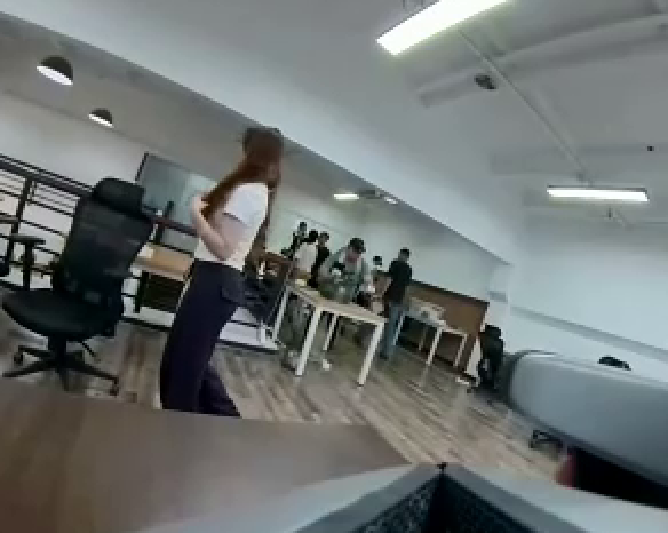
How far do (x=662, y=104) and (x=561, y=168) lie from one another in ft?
5.24

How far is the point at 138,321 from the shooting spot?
3142 mm

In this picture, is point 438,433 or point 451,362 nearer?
point 438,433

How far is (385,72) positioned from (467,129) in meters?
1.28

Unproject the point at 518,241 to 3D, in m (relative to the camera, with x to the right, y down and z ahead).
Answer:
(3.082, -0.486, 5.302)

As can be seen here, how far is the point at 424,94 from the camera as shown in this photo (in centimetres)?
391.9

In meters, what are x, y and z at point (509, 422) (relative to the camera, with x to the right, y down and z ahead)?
(1.963, 1.833, 3.403)

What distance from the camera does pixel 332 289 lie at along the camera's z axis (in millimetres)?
3528

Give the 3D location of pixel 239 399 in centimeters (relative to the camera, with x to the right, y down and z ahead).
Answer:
(-67.7, 88.5, 232.6)

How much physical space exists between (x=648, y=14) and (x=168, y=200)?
9874 mm

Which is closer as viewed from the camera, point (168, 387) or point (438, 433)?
point (168, 387)

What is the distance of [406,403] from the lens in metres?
3.23

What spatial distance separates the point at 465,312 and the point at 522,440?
290.6 centimetres

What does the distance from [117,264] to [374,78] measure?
129.84 inches

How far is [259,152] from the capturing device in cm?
157.3

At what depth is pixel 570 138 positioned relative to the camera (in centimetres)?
321.5

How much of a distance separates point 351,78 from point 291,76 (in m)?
0.68

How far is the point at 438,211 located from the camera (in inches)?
175.26

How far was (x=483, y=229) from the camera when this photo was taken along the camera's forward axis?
4.87 meters

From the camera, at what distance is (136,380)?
2.11 meters

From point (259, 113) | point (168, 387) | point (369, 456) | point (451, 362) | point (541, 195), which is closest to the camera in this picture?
point (369, 456)

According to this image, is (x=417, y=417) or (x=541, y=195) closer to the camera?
(x=417, y=417)

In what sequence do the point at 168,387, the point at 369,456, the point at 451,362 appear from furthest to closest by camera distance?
the point at 451,362 → the point at 168,387 → the point at 369,456
